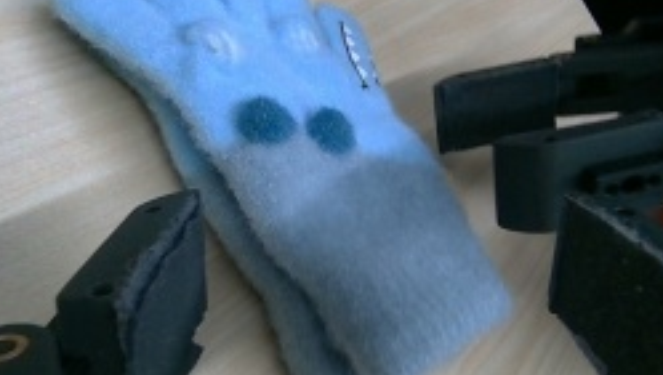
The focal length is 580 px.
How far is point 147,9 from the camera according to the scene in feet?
0.429

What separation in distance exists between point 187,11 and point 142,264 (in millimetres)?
79

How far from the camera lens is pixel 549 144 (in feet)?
0.376

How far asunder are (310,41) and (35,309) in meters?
0.090

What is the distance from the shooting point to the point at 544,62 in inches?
7.25

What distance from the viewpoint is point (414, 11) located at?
9.20 inches

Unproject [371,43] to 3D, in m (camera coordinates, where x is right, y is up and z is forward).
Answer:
(0.014, 0.051, 0.206)

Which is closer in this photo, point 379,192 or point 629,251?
point 629,251

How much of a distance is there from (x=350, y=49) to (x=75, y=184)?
3.30 inches

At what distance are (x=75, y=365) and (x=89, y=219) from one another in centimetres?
5.6

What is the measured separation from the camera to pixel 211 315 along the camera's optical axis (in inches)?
5.02

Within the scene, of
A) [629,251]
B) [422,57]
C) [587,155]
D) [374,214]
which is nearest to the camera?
[629,251]

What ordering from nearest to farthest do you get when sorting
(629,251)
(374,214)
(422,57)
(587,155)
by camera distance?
(629,251)
(587,155)
(374,214)
(422,57)

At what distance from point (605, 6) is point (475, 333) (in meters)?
0.404

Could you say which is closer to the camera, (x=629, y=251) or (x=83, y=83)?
(x=629, y=251)

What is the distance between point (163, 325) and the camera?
0.080m

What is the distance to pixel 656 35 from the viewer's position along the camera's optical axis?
0.639ft

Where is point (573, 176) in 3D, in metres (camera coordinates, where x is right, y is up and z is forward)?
(0.051, 0.002, 0.121)

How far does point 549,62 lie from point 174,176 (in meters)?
0.122

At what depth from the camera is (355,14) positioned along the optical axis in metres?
0.206

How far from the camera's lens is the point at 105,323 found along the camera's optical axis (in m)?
0.066

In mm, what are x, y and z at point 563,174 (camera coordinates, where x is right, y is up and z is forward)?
(48, 3, 120)

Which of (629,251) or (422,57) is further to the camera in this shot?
(422,57)
